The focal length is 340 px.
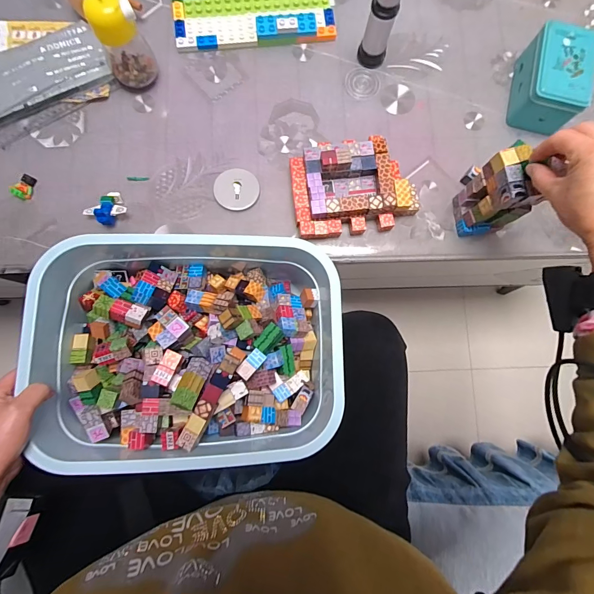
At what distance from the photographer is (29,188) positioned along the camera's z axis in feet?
1.60

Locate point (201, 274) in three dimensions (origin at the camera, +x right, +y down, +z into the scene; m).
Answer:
(-0.140, -0.033, 0.497)

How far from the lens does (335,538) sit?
274 millimetres

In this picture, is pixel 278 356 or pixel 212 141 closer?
pixel 278 356

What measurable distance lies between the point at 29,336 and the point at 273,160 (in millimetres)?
396

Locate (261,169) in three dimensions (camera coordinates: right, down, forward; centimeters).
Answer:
(-5.4, -19.4, 51.7)

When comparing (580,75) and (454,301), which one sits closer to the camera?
(580,75)

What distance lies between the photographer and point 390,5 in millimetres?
461

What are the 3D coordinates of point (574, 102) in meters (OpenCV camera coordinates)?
(0.393, -0.276, 0.486)

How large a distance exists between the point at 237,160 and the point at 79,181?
9.25 inches

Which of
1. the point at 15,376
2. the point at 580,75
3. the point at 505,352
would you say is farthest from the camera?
the point at 505,352

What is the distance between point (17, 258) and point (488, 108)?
0.75 m

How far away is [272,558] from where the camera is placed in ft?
0.88

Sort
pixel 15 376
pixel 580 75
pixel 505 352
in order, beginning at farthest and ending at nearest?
pixel 505 352, pixel 580 75, pixel 15 376

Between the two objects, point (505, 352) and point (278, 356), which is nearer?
point (278, 356)

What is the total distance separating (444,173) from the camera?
53.1 centimetres

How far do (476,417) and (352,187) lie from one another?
0.73 metres

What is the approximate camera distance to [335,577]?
243 millimetres

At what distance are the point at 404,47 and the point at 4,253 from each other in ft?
2.25

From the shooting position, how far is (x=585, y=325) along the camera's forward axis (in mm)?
315

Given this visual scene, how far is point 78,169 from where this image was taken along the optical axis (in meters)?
0.51

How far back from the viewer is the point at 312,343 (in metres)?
0.51

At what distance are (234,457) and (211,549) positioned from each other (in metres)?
0.12
